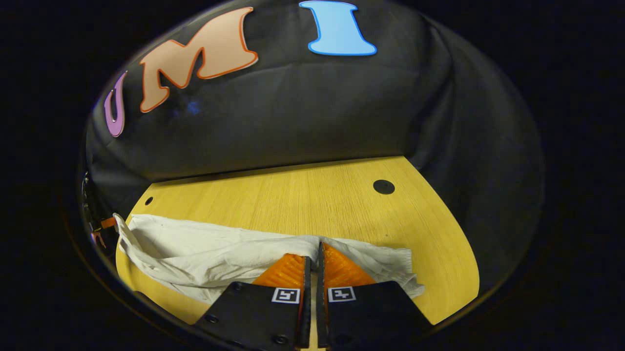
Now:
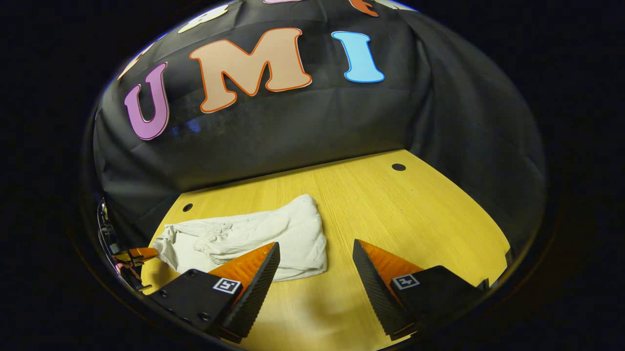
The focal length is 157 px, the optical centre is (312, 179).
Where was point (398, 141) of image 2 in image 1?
[394, 144]
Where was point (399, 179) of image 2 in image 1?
[374, 209]
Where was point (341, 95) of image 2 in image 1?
[300, 73]
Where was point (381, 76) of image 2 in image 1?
[370, 48]
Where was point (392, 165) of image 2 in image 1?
[375, 183]
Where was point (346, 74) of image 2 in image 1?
[312, 44]
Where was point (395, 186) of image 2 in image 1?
[362, 222]
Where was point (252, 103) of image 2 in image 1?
[186, 96]
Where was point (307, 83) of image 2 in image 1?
[251, 62]
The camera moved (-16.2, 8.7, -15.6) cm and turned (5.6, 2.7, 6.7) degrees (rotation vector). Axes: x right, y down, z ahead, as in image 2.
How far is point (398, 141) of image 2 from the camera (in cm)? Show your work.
In image 1: (394, 144)
Lens distortion: too large to triangulate
Depth by eye ≈ 59.3 cm
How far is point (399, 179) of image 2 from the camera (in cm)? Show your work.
In image 1: (374, 209)
Lens distortion: too large to triangulate
Depth by eye ≈ 46.7 cm
